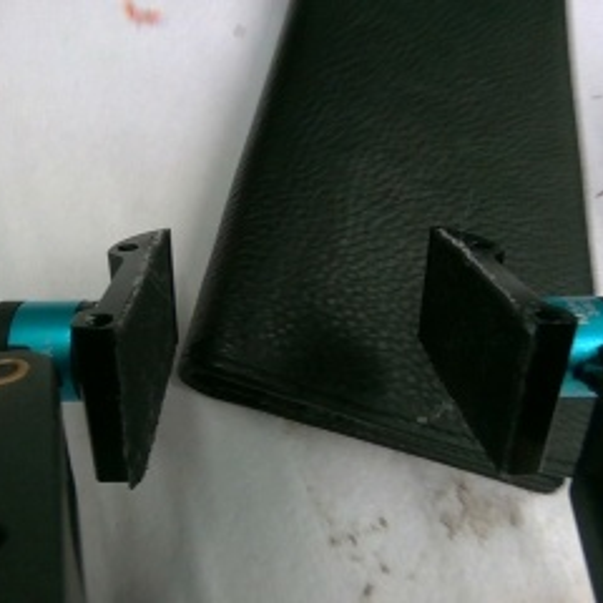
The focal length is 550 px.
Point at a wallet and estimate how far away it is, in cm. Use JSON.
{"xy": [413, 136], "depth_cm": 14.6}
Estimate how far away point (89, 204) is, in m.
0.13
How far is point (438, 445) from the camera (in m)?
0.12
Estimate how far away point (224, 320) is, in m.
0.11
